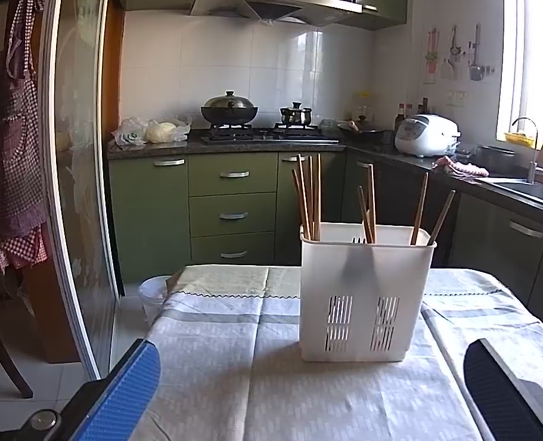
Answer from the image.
The distance from the camera to the surface at 484,92 is 1.62 m.
The 3D distance between the surface at 437,421 and the surface at 409,428 comes to 0.03 m.
From the viewpoint of this photo, the surface at 448,10 is 1.74 m away.
Measured from the camera, the surface at 147,224 is 1.81 m away.
Taking depth into account, the surface at 484,92 and the surface at 147,224 are 1.89 m apart.
Measured from the camera, the surface at 437,421 is 0.31 m away.
Of the surface at 409,428 and the surface at 493,13, the one with the larger depth is the surface at 493,13.
The z-distance from the camera to the surface at 488,239 is 1.08 m.
